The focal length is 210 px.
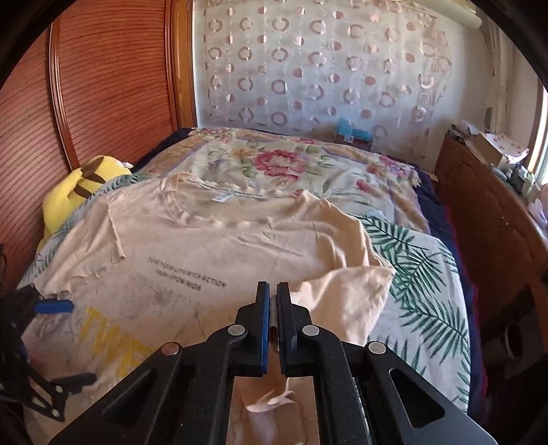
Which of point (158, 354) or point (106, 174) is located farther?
point (106, 174)

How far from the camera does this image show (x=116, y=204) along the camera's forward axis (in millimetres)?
239

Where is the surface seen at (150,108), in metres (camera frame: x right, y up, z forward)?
(-0.620, 0.588, 0.845)

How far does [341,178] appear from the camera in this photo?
0.830 meters

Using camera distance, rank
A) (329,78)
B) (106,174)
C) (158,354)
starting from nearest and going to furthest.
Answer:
(158,354) < (106,174) < (329,78)

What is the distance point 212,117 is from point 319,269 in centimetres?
210.6

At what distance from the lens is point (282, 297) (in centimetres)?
10.2

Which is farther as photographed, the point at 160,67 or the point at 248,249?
the point at 160,67

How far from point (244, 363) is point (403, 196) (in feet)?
2.984

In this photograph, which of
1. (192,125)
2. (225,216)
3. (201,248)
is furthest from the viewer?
(192,125)

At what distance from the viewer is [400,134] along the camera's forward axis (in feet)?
4.803

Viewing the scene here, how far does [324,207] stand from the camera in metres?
0.236

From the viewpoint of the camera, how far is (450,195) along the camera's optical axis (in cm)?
125.5

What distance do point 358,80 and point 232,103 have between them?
1.115 metres

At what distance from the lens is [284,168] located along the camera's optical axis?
86.5 centimetres

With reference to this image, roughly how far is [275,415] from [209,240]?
0.521 ft

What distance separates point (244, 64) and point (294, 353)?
2.014 metres

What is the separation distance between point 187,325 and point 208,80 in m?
2.131

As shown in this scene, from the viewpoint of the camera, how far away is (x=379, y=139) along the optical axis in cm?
156.1

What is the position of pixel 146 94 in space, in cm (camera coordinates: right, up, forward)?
(-62.1, 64.2, 78.2)

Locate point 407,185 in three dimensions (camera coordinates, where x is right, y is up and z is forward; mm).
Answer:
(630, 185, 862)

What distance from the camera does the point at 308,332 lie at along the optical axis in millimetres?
74

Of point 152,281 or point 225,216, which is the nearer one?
point 152,281
